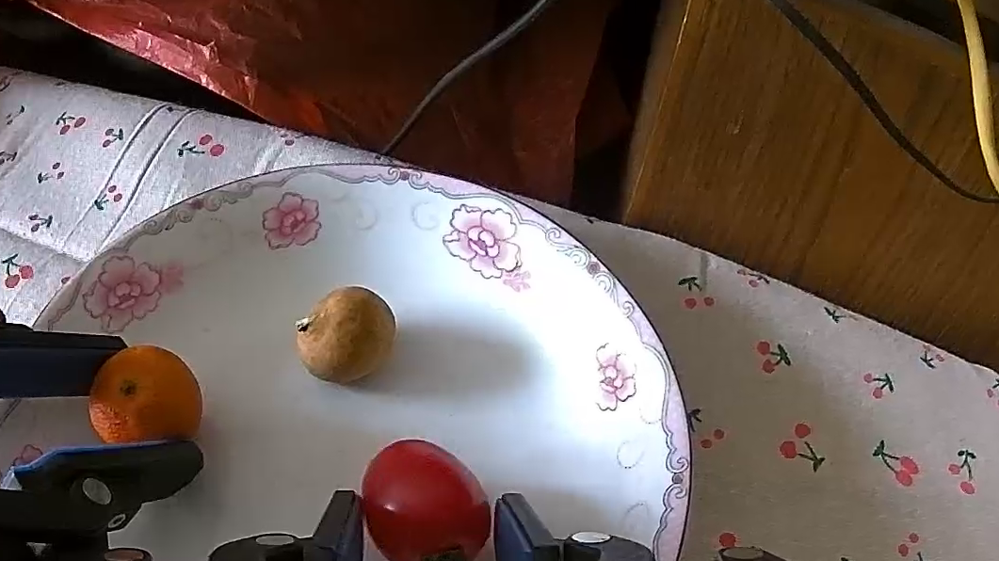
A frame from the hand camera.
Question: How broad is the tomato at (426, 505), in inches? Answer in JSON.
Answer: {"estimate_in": 1.3}

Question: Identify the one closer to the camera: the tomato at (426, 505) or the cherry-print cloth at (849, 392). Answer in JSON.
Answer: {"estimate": "tomato"}

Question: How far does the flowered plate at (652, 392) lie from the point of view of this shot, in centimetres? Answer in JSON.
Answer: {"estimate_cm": 17.3}

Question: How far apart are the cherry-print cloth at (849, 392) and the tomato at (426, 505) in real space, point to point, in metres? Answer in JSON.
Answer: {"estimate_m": 0.148}

